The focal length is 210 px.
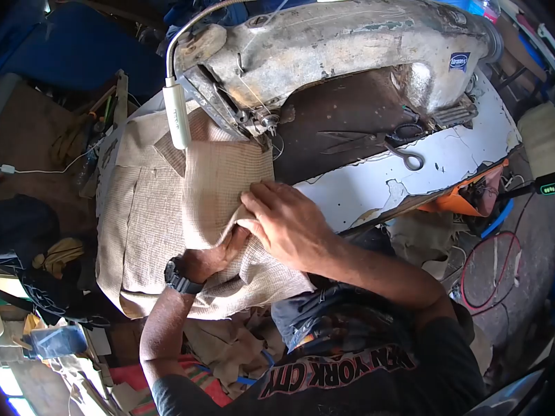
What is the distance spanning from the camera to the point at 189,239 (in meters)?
0.286

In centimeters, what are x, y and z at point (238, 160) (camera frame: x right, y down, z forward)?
(-6.3, -7.7, 33.7)

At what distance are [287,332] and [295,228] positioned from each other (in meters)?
0.399

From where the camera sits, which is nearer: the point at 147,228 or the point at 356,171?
the point at 356,171

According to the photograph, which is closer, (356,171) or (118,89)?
(356,171)

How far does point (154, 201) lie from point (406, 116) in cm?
54.5

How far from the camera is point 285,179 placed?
1.153 ft

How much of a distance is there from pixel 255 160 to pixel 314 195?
0.118m

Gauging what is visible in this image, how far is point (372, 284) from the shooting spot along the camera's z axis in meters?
0.263

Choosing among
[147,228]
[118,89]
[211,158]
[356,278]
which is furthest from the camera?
[118,89]

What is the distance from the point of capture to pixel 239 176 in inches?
13.38

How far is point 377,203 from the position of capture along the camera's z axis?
30.7 cm

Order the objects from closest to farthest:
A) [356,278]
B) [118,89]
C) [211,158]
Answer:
[356,278] → [211,158] → [118,89]

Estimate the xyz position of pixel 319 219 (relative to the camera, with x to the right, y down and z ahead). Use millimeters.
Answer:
(57, 16, 284)

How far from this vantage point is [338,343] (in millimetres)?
324

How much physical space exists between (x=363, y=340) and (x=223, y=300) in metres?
0.313

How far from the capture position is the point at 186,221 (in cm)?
28.3

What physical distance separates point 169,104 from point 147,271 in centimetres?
36.7

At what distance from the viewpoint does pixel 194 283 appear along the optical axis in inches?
11.92

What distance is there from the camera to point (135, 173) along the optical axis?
455 millimetres

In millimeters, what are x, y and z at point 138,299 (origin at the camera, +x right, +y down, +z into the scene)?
(-362, 242, 433)

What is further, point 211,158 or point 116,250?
point 116,250

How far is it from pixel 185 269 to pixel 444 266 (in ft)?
3.829
